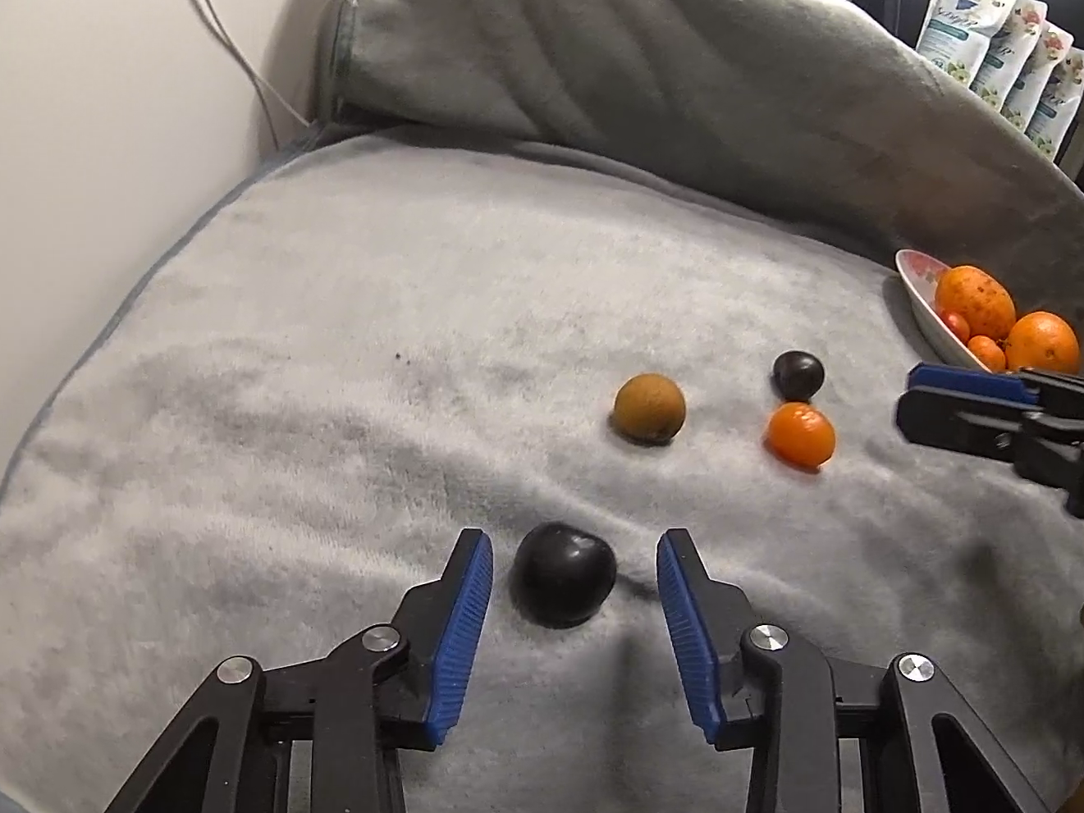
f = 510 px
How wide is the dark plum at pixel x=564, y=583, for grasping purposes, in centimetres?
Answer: About 2.7 cm.
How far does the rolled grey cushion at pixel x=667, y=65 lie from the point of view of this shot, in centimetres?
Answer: About 28.2 cm.
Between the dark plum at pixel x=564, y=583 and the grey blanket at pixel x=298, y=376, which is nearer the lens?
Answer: The dark plum.
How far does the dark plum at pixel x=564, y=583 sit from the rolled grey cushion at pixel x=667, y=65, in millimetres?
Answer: About 330 mm.
